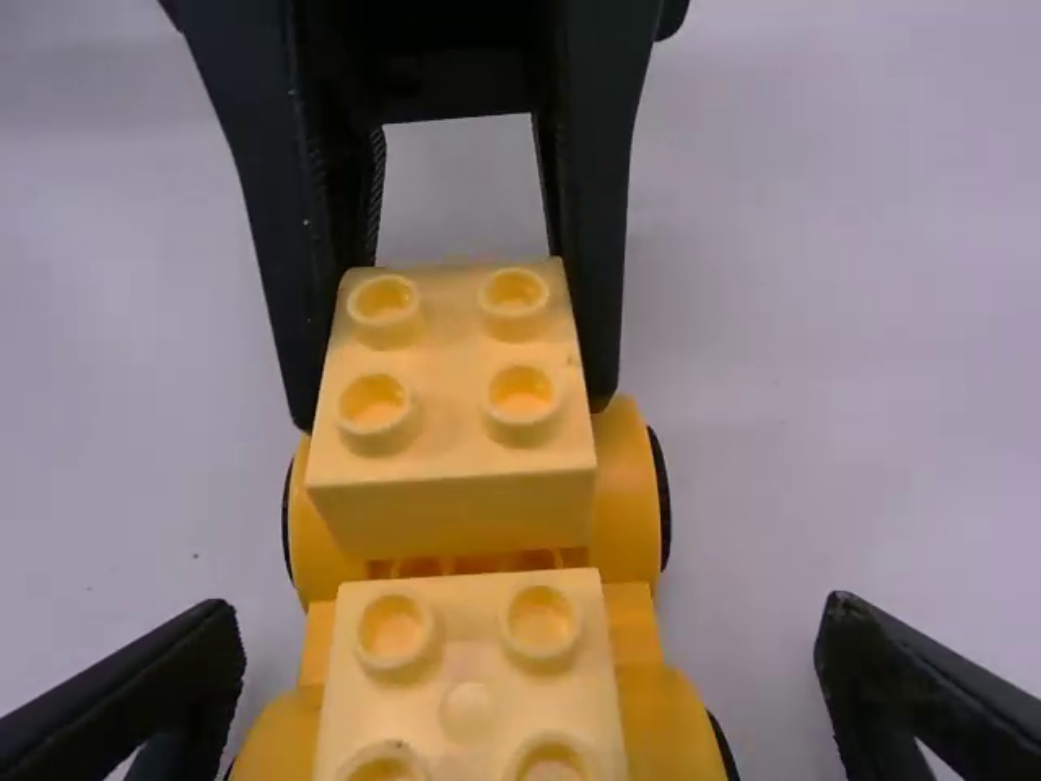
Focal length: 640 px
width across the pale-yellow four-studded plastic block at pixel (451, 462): 3.3 cm.
